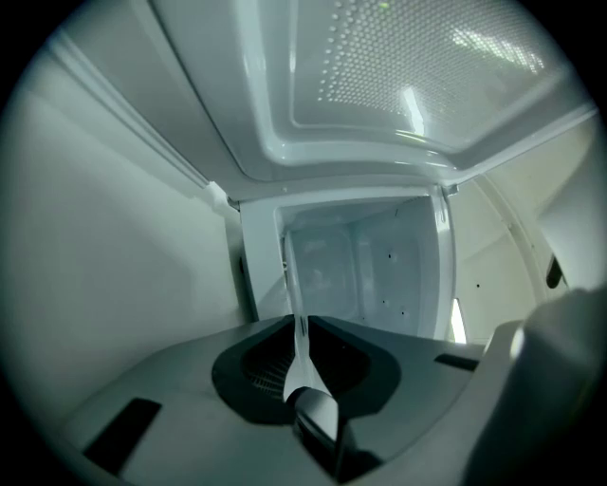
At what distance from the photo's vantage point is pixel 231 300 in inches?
4.35

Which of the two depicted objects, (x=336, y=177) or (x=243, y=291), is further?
(x=243, y=291)

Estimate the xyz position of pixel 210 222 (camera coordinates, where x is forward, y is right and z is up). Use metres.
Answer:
(0.097, -0.071, 0.016)

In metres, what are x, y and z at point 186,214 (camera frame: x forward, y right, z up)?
(0.070, -0.070, 0.018)

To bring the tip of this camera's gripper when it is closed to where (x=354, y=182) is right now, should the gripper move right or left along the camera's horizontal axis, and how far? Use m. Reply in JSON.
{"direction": "right", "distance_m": 0.031}

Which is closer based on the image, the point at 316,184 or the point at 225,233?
the point at 316,184

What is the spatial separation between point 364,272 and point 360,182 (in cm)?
30.0

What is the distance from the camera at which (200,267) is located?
0.079 m

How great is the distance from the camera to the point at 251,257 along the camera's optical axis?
109mm

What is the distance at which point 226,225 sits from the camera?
122 millimetres

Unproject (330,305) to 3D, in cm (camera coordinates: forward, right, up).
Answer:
(37.5, 7.4, -17.1)

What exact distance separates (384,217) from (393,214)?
2.7 centimetres

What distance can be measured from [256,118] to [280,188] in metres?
0.056

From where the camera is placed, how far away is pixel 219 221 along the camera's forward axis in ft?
0.364

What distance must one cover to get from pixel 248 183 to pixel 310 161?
3.9cm

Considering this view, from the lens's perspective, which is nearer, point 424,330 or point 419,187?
point 419,187

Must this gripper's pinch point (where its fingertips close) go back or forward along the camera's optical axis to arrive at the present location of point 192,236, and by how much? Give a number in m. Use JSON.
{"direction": "back", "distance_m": 0.035}

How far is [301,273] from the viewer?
368mm

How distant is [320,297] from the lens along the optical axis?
37.2cm

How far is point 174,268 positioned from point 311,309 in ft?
1.197

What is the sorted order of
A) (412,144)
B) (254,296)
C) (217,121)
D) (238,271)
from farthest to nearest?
1. (238,271)
2. (254,296)
3. (412,144)
4. (217,121)

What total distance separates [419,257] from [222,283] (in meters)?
0.229

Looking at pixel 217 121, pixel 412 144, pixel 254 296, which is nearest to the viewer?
pixel 217 121

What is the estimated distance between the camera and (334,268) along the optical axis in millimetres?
379

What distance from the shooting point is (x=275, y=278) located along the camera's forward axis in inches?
4.35

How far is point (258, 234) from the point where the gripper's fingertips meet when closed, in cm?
7.5

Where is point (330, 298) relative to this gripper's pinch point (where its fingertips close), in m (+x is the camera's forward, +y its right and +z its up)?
(0.266, 0.066, -0.098)
